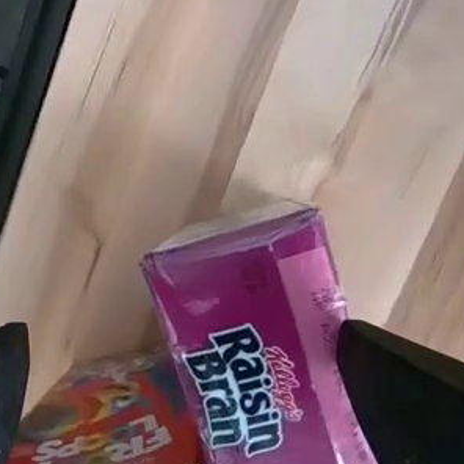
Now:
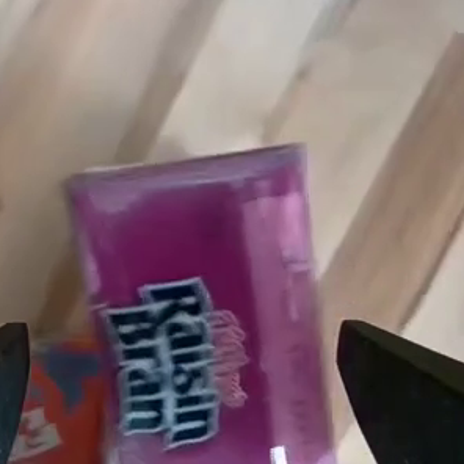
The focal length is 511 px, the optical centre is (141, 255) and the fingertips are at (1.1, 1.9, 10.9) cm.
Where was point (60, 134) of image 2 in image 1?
[147, 180]
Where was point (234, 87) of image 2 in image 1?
[300, 114]
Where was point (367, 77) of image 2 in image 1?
[433, 87]
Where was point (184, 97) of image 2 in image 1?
[253, 134]
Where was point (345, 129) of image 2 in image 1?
[415, 140]
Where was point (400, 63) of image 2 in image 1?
out of view
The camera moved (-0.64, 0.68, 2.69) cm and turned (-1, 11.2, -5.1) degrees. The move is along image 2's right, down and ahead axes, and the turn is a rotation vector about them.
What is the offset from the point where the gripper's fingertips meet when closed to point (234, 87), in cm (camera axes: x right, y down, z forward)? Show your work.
In image 1: (300, 114)
Lens distortion: small
Corrected for the turn = (300, 114) rotated by (1, -11.2, 5.1) degrees = (208, 120)
Disparity in y = 120 - 87 = 33 px
Pixels from centre = 120 - 255 = -135 px
Depth = (focal length * move down - pixels from centre * move ahead) / disparity = (511 * 0.68 - (-135) * 2.69) / 33 = (347.48 - (-363.15)) / 33 = 710.63 / 33 = 21.5 cm
Right of the camera = (x - centre x) * depth / focal length = (234 - 141) * 21.5 / 511 = 3.9 cm
Down from the camera = (y - centre y) * depth / focal length = (87 - 255) * 21.5 / 511 = -7.1 cm
From the fingertips = (right, down, depth) - fingertips = (3.9, -7.1, 21.5) - (1.1, 1.9, 10.9) = (2.8, -9.0, 10.6) cm
Would the fingertips close on that exact spot? no
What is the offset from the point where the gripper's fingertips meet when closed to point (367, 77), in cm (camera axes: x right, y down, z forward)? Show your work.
In image 1: (433, 87)
Lens distortion: small
Corrected for the turn = (433, 87) rotated by (1, -11.2, 5.1) degrees = (326, 112)
Disparity in x = 326 - 367 = -41 px
Pixels from centre = 326 - 141 = 185 px
Depth = (focal length * move right - pixels from centre * move ahead) / disparity = (511 * (-0.64) - 185 * 2.69) / (-41) = (-327.04 - 497.65) / (-41) = -824.69 / (-41) = 20.1 cm
Right of the camera = (x - centre x) * depth / focal length = (367 - 141) * 20.1 / 511 = 8.9 cm
Down from the camera = (y - centre y) * depth / focal length = (77 - 255) * 20.1 / 511 = -7.0 cm
From the fingertips = (right, down, depth) - fingertips = (8.9, -7.0, 20.1) - (1.1, 1.9, 10.9) = (7.8, -8.9, 9.2) cm
Would the fingertips close on that exact spot? no
